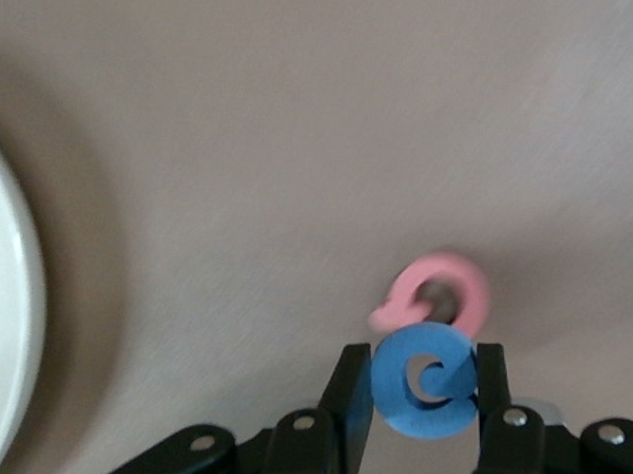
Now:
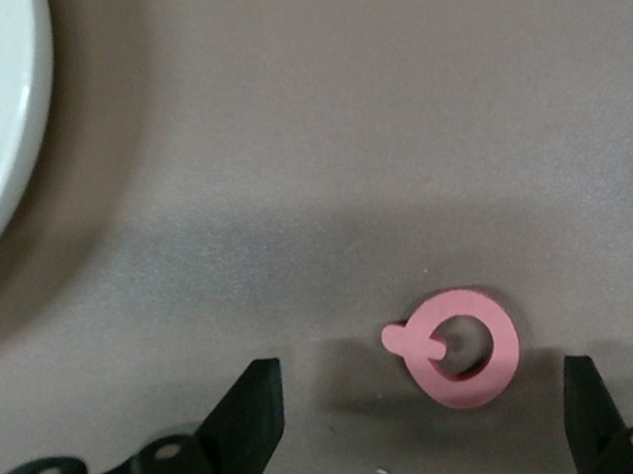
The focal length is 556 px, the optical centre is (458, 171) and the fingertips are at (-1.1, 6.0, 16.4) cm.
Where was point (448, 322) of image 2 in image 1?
[423, 287]
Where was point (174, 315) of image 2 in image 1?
[205, 370]
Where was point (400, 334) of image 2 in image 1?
[386, 313]
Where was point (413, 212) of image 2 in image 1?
[362, 215]
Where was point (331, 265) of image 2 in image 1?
[314, 281]
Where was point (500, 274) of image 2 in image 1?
[448, 234]
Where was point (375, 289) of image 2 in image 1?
[356, 286]
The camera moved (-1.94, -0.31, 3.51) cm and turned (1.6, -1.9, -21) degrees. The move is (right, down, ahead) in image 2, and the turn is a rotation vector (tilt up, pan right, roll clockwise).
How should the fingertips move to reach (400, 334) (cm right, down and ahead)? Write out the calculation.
Same point in image 1: (386, 313)
Lens distortion: small
With the camera's turn undone = (386, 313) rotated by (-1.6, 1.9, 21) degrees = (355, 296)
Disparity in x = 355 - 400 = -45 px
Pixels from centre = 355 - 458 = -103 px
Depth = (focal length * move right - pixels from centre * move ahead) / disparity = (556 * (-1.94) - (-103) * 3.51) / (-45) = (-1078.64 - (-361.53)) / (-45) = -717.11 / (-45) = 15.9 cm
Right of the camera = (x - centre x) * depth / focal length = (400 - 458) * 15.9 / 556 = -1.7 cm
Down from the camera = (y - centre y) * depth / focal length = (334 - 171) * 15.9 / 556 = 4.7 cm
Offset = (right, down, depth) - fingertips = (-1.7, 4.7, 15.9) - (-1.1, 6.0, 16.4) = (-0.6, -1.3, -0.5) cm
Between the fingers? maybe
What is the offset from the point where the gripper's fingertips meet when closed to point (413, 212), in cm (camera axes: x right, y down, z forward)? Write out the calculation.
Same point in image 1: (362, 215)
Lens distortion: small
With the camera's turn undone = (362, 215) rotated by (-1.6, 1.9, 21) degrees = (368, 196)
Disparity in x = 368 - 413 = -45 px
Pixels from centre = 368 - 458 = -90 px
Depth = (focal length * move right - pixels from centre * move ahead) / disparity = (556 * (-1.94) - (-90) * 3.51) / (-45) = (-1078.64 - (-315.9)) / (-45) = -762.74 / (-45) = 16.9 cm
Right of the camera = (x - centre x) * depth / focal length = (413 - 458) * 16.9 / 556 = -1.4 cm
Down from the camera = (y - centre y) * depth / focal length = (212 - 171) * 16.9 / 556 = 1.2 cm
Offset = (right, down, depth) - fingertips = (-1.4, 1.2, 16.9) - (-1.1, 6.0, 16.4) = (-0.3, -4.8, 0.5) cm
Between the fingers? no
